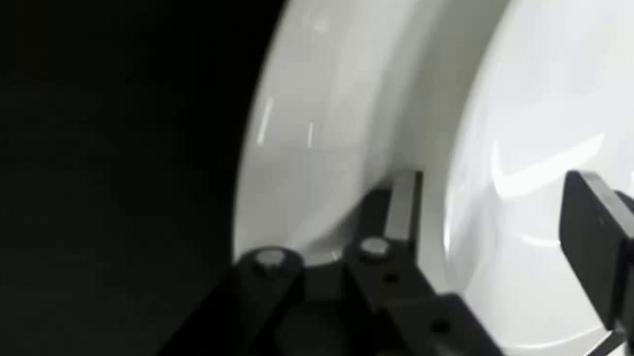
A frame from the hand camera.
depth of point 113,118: 13.6 cm
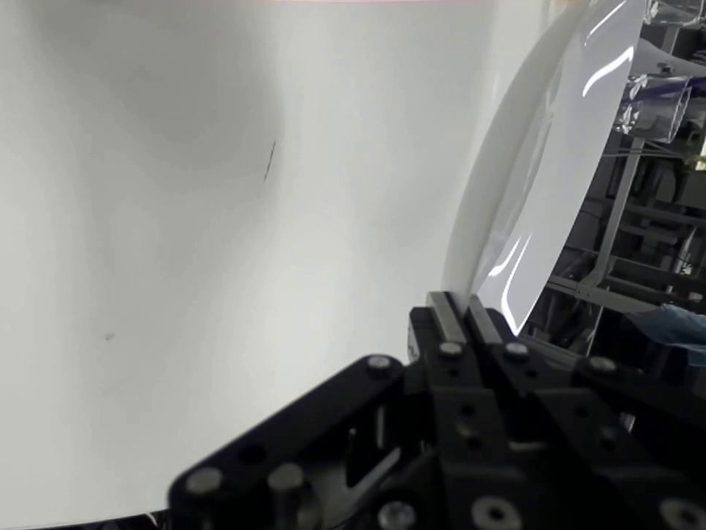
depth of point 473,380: 11.6 cm
